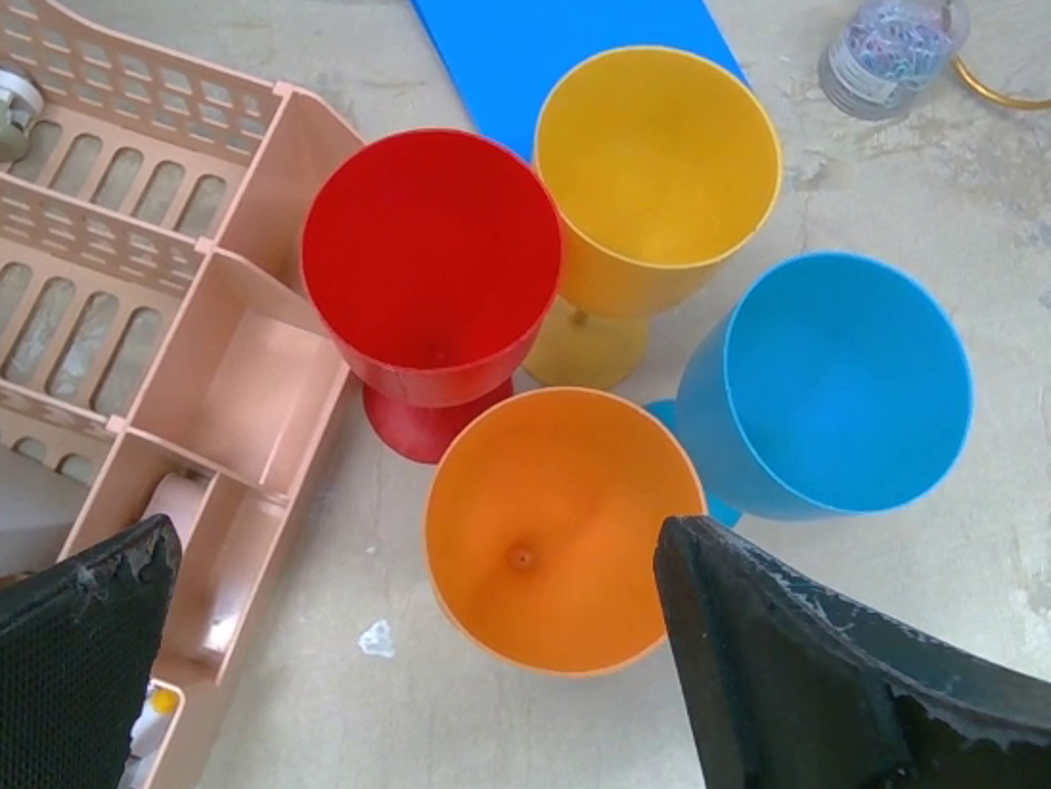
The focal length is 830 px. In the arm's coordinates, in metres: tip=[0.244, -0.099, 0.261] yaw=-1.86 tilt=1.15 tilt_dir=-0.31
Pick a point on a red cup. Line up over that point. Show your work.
Red cup: at (433, 223)
Spot straight below the gripper: (430, 581)
Error right in the picture ≈ -0.002 m
Error up in the picture ≈ 0.132 m
Picture right, in the arm's axes = (cos(yaw), sin(yaw)) = (cos(-1.86), sin(-1.86)) = (-0.285, -0.958)
Picture up, in the arm's axes = (-sin(yaw), cos(yaw)) = (0.958, -0.285)
Move = error right * picture right + error up * picture up = -0.002 * (-0.285, -0.958) + 0.132 * (0.958, -0.285) = (0.127, -0.036) m
Target = tip + move = (0.244, -0.099) + (0.127, -0.036) = (0.371, -0.135) m
Length of the move = sqrt(0.127^2 + (-0.036)^2) = 0.132 m
Lined up before moving (within 0.02 m)? 0.132 >= 0.02, so no
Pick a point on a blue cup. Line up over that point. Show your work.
Blue cup: at (818, 416)
Spot straight below the gripper: (430, 581)
Error right in the picture ≈ 0.151 m
Error up in the picture ≈ 0.070 m
Picture right, in the arm's axes = (cos(yaw), sin(yaw)) = (cos(-1.86), sin(-1.86)) = (-0.285, -0.958)
Picture up, in the arm's axes = (-sin(yaw), cos(yaw)) = (0.958, -0.285)
Move = error right * picture right + error up * picture up = 0.151 * (-0.285, -0.958) + 0.070 * (0.958, -0.285) = (0.024, -0.165) m
Target = tip + move = (0.244, -0.099) + (0.024, -0.165) = (0.268, -0.264) m
Length of the move = sqrt(0.024^2 + (-0.165)^2) = 0.167 m
Lined up before moving (within 0.02 m)? 0.167 >= 0.02, so no
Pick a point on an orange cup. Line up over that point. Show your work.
Orange cup: at (563, 473)
Spot straight below the gripper: (430, 581)
Error right in the picture ≈ 0.049 m
Error up in the picture ≈ 0.046 m
Picture right, in the arm's axes = (cos(yaw), sin(yaw)) = (cos(-1.86), sin(-1.86)) = (-0.285, -0.958)
Picture up, in the arm's axes = (-sin(yaw), cos(yaw)) = (0.958, -0.285)
Move = error right * picture right + error up * picture up = 0.049 * (-0.285, -0.958) + 0.046 * (0.958, -0.285) = (0.030, -0.060) m
Target = tip + move = (0.244, -0.099) + (0.030, -0.060) = (0.274, -0.159) m
Length of the move = sqrt(0.030^2 + (-0.060)^2) = 0.067 m
Lined up before moving (within 0.02 m)? 0.067 >= 0.02, so no
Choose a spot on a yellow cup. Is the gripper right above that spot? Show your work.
Yellow cup: at (653, 138)
Spot straight below the gripper: (430, 581)
Error right in the picture ≈ 0.083 m
Error up in the picture ≈ 0.172 m
Picture right, in the arm's axes = (cos(yaw), sin(yaw)) = (cos(-1.86), sin(-1.86)) = (-0.285, -0.958)
Picture up, in the arm's axes = (-sin(yaw), cos(yaw)) = (0.958, -0.285)
Move = error right * picture right + error up * picture up = 0.083 * (-0.285, -0.958) + 0.172 * (0.958, -0.285) = (0.141, -0.129) m
Target = tip + move = (0.244, -0.099) + (0.141, -0.129) = (0.385, -0.228) m
Length of the move = sqrt(0.141^2 + (-0.129)^2) = 0.191 m
Lined up (within 0.02 m)? 0.191 >= 0.02, so no
